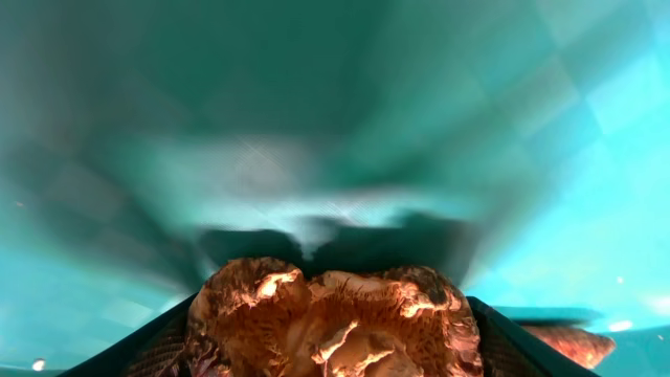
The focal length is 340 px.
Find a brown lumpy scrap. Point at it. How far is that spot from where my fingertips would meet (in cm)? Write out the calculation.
Where the fingertips would meet: pixel (332, 310), depth ~ 9.5 cm
Brown lumpy scrap: pixel (382, 324), depth ~ 8.1 cm
Forward = object depth - fingertip depth = 8.1 - 9.5 = -1.4 cm
Right of the fingertips ~ 1.2 cm
Down from the fingertips ~ -0.2 cm
Distance = sqrt(forward**2 + right**2 + down**2) = sqrt((-1.4)**2 + 1.2**2 + (-0.2)**2) = 1.9 cm
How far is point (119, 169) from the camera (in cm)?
6.8
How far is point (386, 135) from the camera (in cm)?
6.7
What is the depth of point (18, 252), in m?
0.080
